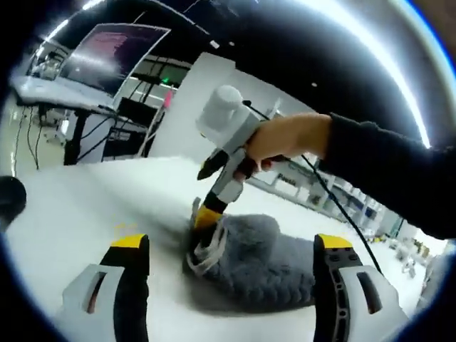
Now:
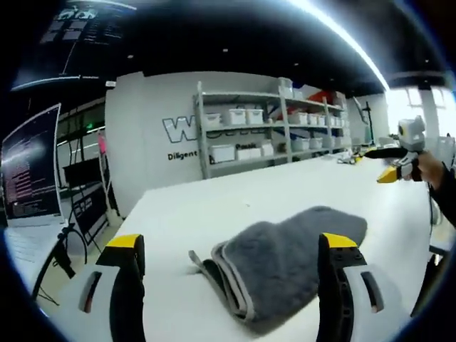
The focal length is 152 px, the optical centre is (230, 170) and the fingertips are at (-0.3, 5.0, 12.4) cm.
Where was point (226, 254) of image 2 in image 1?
[225, 222]
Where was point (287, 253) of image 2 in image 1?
[280, 254]
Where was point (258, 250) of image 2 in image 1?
[255, 234]
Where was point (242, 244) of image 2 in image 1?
[244, 223]
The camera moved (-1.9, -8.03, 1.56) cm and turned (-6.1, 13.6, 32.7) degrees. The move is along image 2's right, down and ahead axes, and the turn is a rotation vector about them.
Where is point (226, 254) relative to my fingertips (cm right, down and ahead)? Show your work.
Same point in image 1: (225, 222)
Lens distortion: too large to triangulate
Estimated depth ≈ 24.5 cm
Right of the camera ≈ -0.7 cm
Down from the camera ≈ 15.1 cm
Offset = (right, down, depth) - fingertips = (-0.7, 15.1, 24.5) - (-0.3, 5.0, 12.4) = (-0.4, 10.1, 12.1) cm
Between the fingers? no
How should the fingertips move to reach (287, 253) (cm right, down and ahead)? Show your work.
Same point in image 1: (280, 254)
Lens distortion: too large to triangulate
Estimated depth ≈ 21.6 cm
Right of the camera ≈ 9.6 cm
Down from the camera ≈ 14.0 cm
Offset = (right, down, depth) - fingertips = (9.6, 14.0, 21.6) - (-0.3, 5.0, 12.4) = (9.9, 9.0, 9.2) cm
Between the fingers? no
